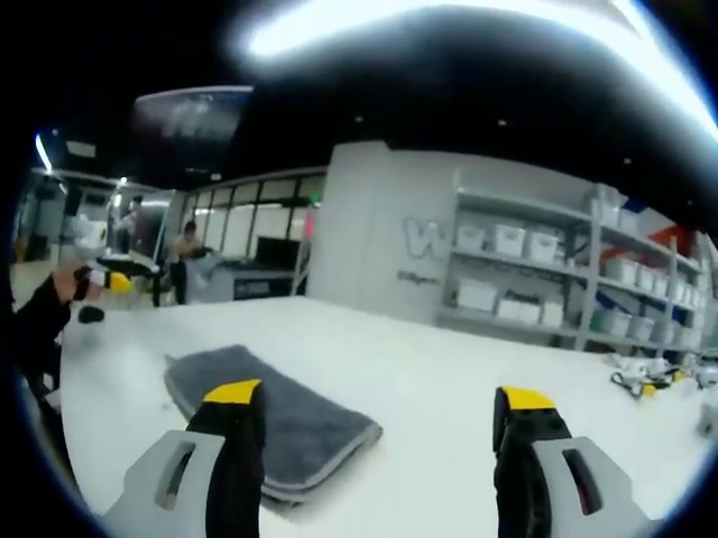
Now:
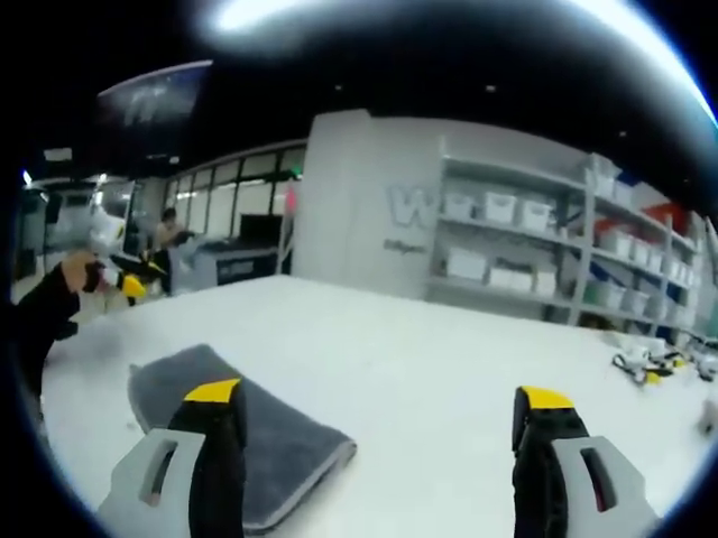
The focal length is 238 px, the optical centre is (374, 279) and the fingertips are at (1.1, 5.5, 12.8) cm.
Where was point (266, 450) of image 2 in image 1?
[302, 426]
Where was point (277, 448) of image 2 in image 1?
[311, 426]
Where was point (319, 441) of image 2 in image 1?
[348, 422]
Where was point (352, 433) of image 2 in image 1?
[378, 420]
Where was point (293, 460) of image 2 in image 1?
[327, 435]
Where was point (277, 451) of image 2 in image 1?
[312, 428]
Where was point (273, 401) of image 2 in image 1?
[303, 390]
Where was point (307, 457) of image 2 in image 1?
[339, 435]
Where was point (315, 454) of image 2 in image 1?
[346, 433]
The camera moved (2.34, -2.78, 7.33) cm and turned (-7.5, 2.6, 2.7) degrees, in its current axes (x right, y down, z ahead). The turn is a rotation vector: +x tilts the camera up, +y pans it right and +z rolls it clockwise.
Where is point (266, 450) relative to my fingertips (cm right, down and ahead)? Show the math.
Same point in image 1: (302, 426)
Lens distortion: too large to triangulate
Depth ~ 18.0 cm
Right of the camera ~ -11.2 cm
Down from the camera ~ 17.6 cm
Offset = (right, down, depth) - fingertips = (-11.2, 17.6, 18.0) - (1.1, 5.5, 12.8) = (-12.3, 12.1, 5.2) cm
If I closed now, would that point be between the fingertips? no
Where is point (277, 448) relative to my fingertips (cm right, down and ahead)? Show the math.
Same point in image 1: (311, 426)
Lens distortion: too large to triangulate
Depth ~ 18.6 cm
Right of the camera ~ -10.1 cm
Down from the camera ~ 17.6 cm
Offset = (right, down, depth) - fingertips = (-10.1, 17.6, 18.6) - (1.1, 5.5, 12.8) = (-11.2, 12.1, 5.8) cm
If I closed now, would that point be between the fingertips? no
